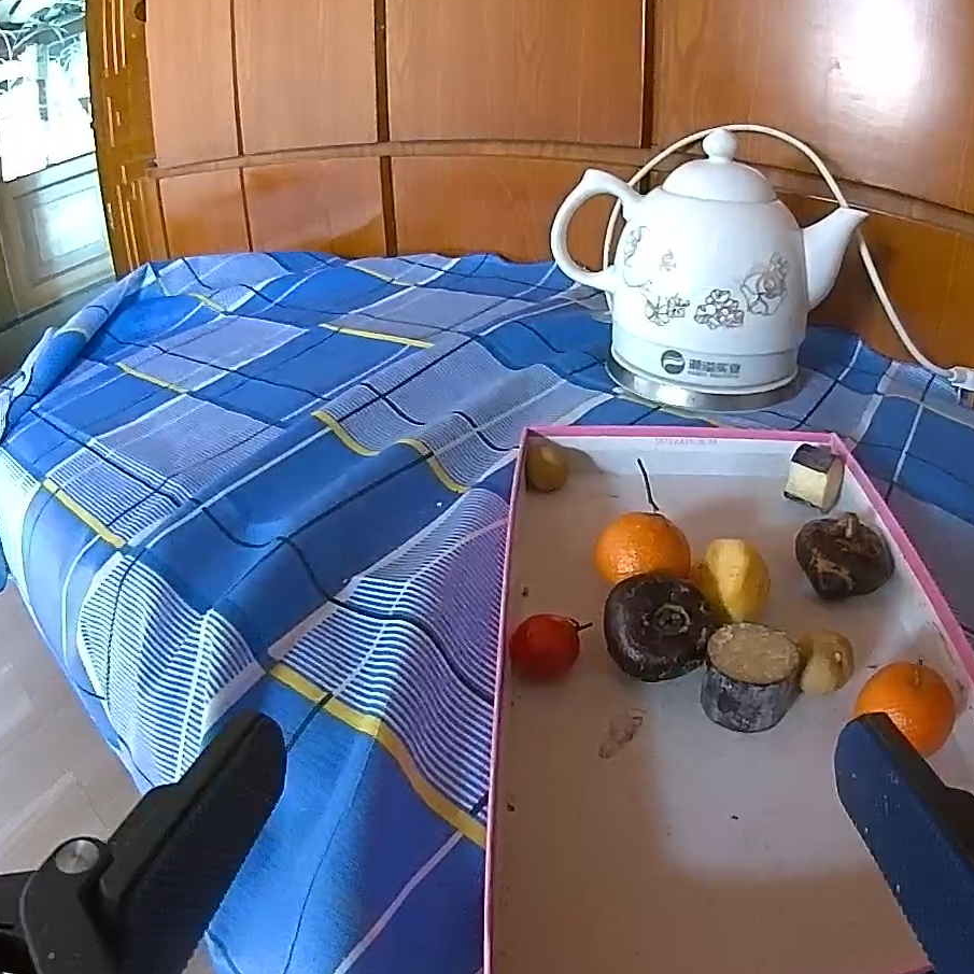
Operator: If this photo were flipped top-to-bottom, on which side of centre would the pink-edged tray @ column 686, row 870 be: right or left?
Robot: right
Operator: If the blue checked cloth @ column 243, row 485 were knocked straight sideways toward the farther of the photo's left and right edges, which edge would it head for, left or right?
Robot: right
